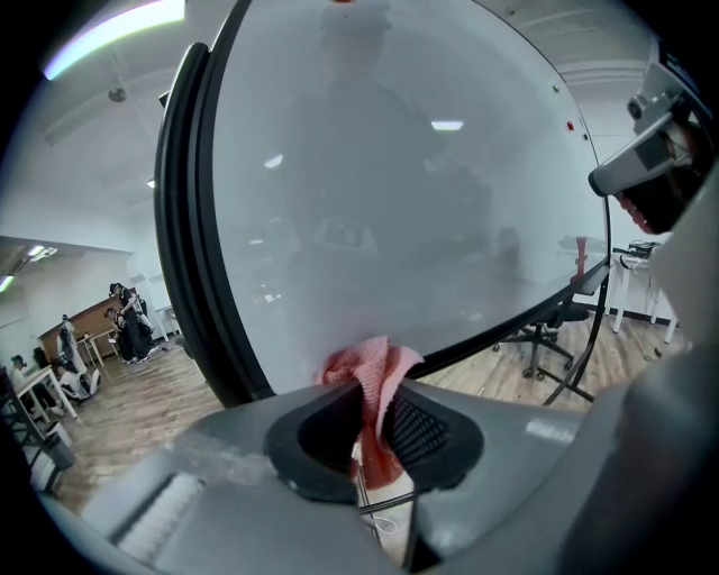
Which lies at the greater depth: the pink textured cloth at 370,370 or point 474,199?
point 474,199
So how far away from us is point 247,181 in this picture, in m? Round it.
0.08
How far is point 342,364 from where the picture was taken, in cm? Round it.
11
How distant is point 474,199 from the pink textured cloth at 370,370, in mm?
165
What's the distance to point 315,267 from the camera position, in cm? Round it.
11
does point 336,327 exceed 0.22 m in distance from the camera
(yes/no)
no
